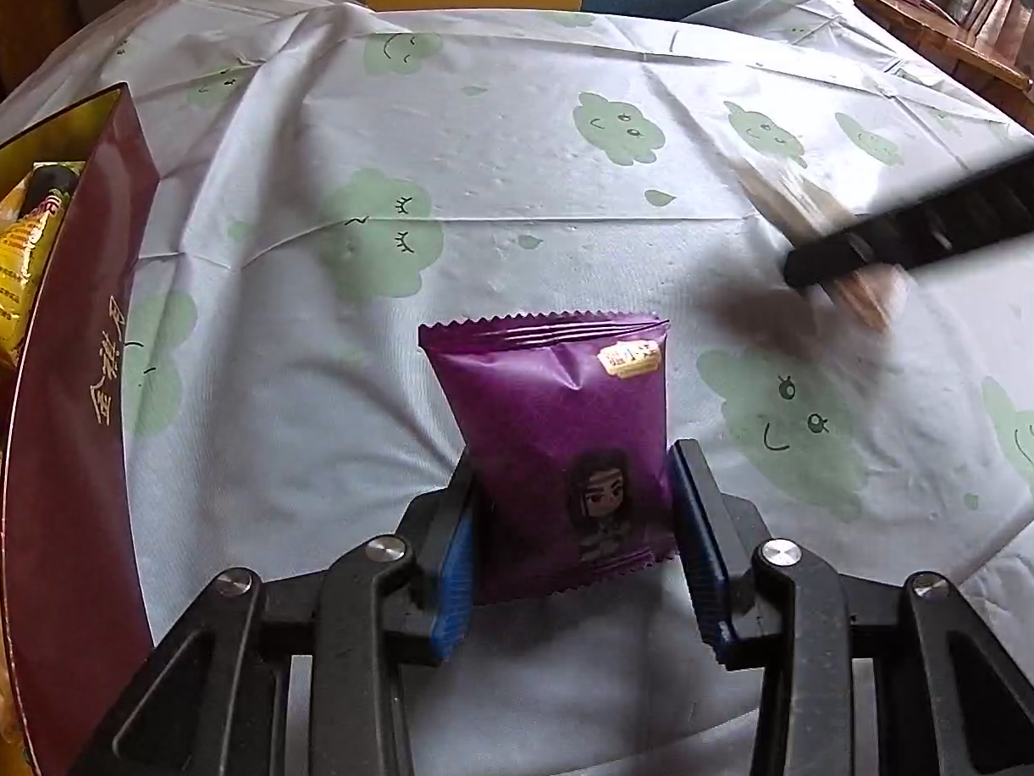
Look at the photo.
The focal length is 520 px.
> What width must the gripper clear to close on the purple packet?
Approximately 39 mm.
> How far off is the purple packet at (562, 426) from the worktop at (507, 197)?
Approximately 121 mm.
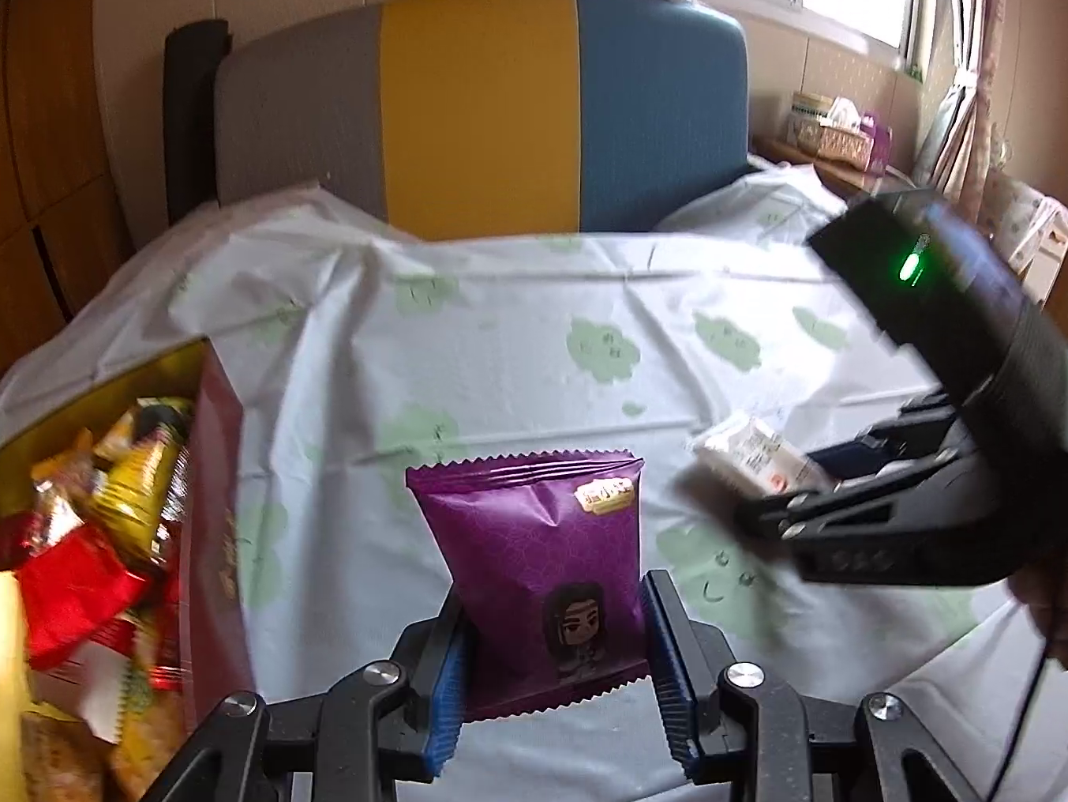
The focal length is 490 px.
> What width must the gripper clear to close on the purple snack packet at (537, 556)?
Approximately 40 mm.
> How far off is the white packet at (754, 457) from the purple snack packet at (537, 556)?
Approximately 157 mm.
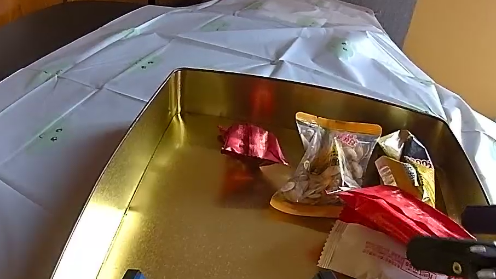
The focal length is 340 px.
> What width must the gripper clear to close on the small dark red wrapper?
Approximately 48 mm.
> How far off is the seed bag at (321, 165) from the shallow gold tin at (127, 197)?
Approximately 150 mm.
